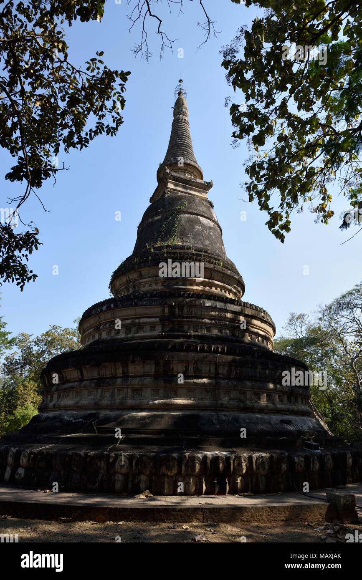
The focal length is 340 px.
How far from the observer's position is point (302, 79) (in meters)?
6.27

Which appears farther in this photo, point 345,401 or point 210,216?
point 345,401

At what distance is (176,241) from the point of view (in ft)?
48.2

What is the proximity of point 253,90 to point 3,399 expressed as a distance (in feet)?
120

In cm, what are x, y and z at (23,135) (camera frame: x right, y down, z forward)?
(-306, -300, 671)

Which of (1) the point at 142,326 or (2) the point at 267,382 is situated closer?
(2) the point at 267,382

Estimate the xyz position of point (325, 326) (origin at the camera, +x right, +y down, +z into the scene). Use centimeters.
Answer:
(1260, 321, 2998)

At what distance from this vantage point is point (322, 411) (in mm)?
25953

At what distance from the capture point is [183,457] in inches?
235

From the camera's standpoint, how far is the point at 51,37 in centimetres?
639

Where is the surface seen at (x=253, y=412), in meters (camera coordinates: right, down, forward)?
(1.82, 3.08, 8.71)

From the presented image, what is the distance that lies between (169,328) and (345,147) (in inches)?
264

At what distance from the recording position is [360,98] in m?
6.10

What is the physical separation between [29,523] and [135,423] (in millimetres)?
3070

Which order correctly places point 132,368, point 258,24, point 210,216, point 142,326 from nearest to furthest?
point 258,24
point 132,368
point 142,326
point 210,216

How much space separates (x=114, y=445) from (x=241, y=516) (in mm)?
2826

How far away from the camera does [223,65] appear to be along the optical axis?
6.34m

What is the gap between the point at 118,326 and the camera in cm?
1125

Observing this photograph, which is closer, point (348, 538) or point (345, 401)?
point (348, 538)

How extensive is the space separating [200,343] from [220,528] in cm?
488

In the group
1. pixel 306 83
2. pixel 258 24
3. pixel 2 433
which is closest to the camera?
pixel 258 24

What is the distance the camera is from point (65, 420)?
8.64m

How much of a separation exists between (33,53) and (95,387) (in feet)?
24.4
